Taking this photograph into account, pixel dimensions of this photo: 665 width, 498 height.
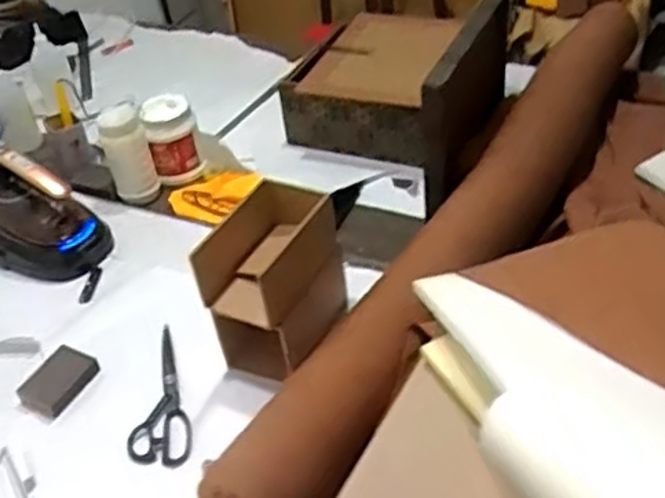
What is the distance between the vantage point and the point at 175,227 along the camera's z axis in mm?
1366

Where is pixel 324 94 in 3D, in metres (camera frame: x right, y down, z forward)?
(-0.016, -0.294, 1.479)

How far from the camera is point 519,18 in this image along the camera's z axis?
7.939 ft

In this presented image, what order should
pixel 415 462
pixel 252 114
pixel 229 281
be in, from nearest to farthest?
1. pixel 415 462
2. pixel 229 281
3. pixel 252 114

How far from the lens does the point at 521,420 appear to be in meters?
0.643

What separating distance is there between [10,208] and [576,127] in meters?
0.966

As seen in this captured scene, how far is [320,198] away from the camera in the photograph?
3.370 ft

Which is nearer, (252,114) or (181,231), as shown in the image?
(181,231)

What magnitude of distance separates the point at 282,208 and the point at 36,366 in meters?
0.433

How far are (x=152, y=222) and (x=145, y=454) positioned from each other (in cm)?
49.6

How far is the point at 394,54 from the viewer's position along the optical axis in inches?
58.71

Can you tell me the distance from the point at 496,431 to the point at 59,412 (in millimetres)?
661

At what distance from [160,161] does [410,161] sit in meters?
0.472

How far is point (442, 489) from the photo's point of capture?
712 mm

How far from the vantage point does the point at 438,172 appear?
48.75 inches

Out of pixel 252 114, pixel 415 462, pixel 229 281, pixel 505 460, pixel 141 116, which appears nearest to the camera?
pixel 505 460

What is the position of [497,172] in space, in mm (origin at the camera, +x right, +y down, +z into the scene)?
(259, -120, 1220)

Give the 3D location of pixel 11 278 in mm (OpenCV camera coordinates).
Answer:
(-530, 49, 1289)

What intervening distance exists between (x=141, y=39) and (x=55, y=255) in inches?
34.87

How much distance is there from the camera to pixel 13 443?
3.373ft

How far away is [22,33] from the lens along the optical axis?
1.889 meters

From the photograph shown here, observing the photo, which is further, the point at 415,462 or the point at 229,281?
the point at 229,281

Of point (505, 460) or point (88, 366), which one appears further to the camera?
point (88, 366)
